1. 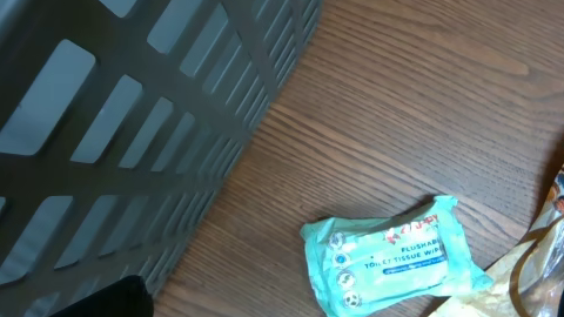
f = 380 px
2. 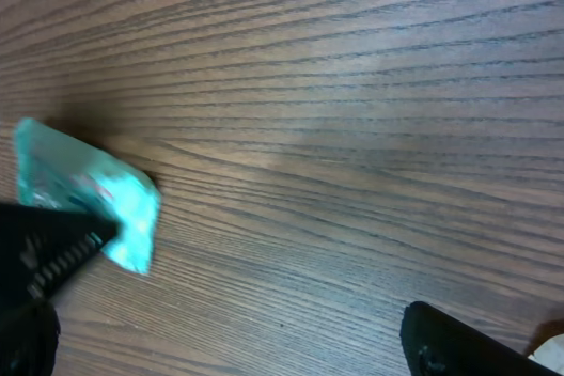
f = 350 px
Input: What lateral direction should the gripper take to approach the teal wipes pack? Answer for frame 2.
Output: Left.
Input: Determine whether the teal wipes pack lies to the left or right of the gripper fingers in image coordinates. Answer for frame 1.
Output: Right.
